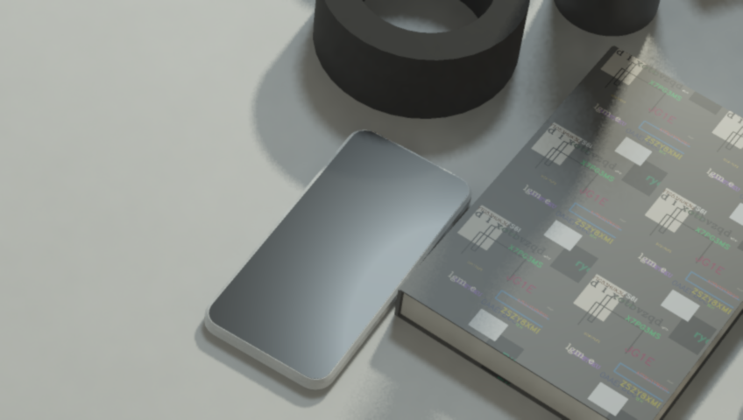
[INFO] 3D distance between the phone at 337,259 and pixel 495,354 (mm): 96
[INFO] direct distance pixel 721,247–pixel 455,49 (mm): 170
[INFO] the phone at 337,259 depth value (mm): 1151
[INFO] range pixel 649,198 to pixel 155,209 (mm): 251
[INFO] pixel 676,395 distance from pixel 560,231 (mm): 101
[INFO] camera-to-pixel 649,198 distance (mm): 1172
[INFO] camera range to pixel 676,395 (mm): 1127
